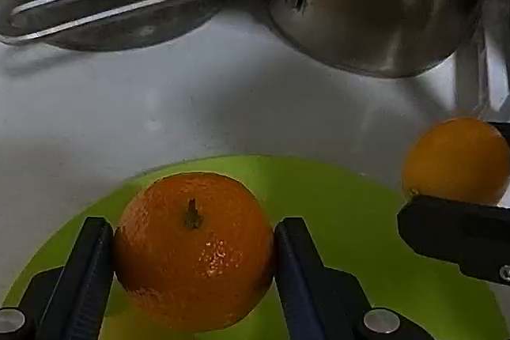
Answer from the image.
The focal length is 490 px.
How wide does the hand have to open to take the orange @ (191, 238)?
Approximately 4 cm
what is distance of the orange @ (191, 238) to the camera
Approximately 10 cm
